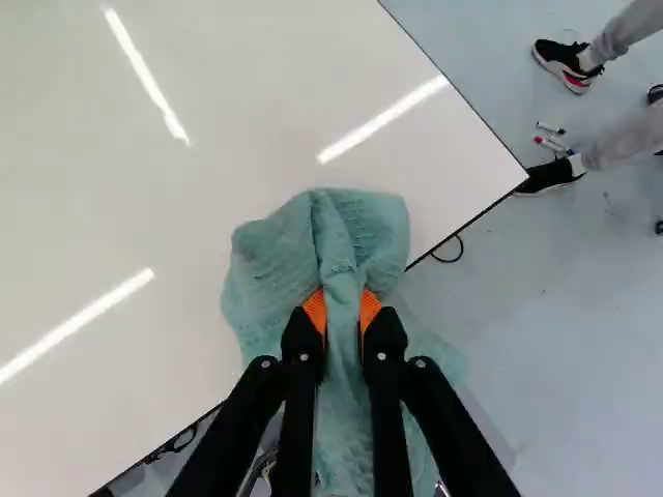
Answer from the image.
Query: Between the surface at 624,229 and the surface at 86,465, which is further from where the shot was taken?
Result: surface at 624,229
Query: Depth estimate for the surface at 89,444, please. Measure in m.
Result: 0.195
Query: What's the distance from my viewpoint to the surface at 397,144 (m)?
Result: 0.225
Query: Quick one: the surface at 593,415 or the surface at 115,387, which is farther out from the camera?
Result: surface at 593,415
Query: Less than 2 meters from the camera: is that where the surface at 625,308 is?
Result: yes
